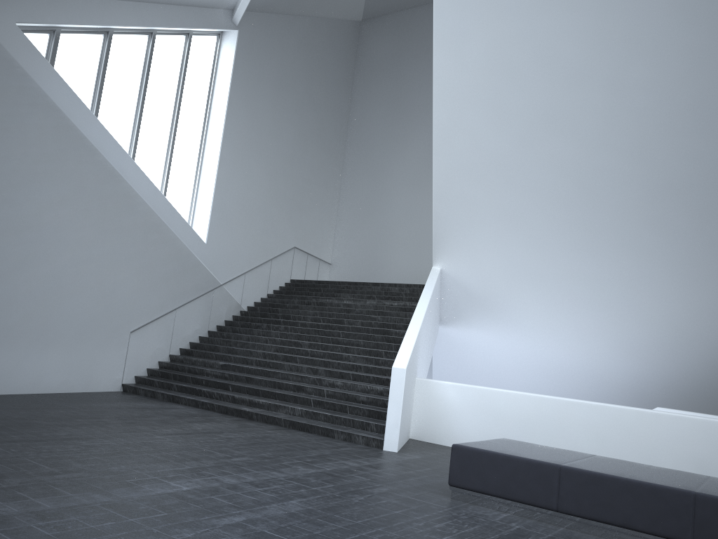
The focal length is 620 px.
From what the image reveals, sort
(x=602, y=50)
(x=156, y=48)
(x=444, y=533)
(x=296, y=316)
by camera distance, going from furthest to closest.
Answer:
(x=296, y=316) → (x=156, y=48) → (x=602, y=50) → (x=444, y=533)

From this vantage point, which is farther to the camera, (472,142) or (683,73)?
(472,142)

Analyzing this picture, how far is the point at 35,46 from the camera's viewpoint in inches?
449

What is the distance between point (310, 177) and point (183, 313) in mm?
8270

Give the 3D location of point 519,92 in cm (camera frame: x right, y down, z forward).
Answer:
(276, -305, 1070)

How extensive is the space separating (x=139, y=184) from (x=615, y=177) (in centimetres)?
955

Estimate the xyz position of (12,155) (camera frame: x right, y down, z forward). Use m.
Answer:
(-5.80, -1.91, 10.40)

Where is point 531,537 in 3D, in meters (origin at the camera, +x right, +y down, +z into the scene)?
(1.50, 2.33, 5.40)

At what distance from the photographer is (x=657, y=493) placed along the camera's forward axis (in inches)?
216

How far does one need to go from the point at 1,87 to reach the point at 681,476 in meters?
11.1

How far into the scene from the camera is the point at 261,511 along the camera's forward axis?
5224 mm

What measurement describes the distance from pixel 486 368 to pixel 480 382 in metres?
0.87

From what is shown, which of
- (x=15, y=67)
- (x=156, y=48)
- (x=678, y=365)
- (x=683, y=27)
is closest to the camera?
(x=683, y=27)

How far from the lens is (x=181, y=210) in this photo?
52.1 feet

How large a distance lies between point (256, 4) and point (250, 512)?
1507cm

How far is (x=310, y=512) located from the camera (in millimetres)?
5363

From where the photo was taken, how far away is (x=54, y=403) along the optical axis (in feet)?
33.4

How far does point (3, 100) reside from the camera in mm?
10176

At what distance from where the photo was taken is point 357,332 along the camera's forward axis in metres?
15.0

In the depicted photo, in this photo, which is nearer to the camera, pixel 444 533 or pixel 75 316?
pixel 444 533

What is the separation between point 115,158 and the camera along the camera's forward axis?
12674mm

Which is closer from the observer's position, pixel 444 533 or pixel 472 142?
pixel 444 533

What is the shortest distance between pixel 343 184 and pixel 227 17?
365 inches
